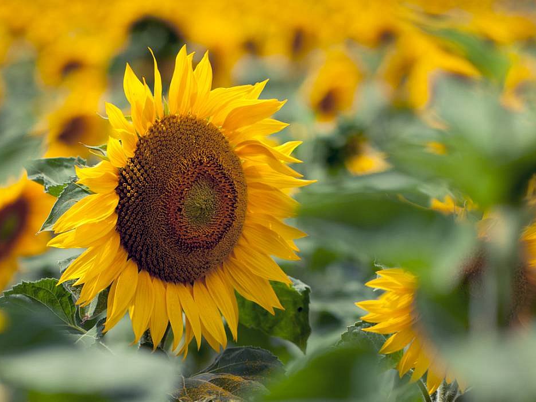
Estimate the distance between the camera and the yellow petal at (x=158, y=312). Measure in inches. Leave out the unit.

33.1

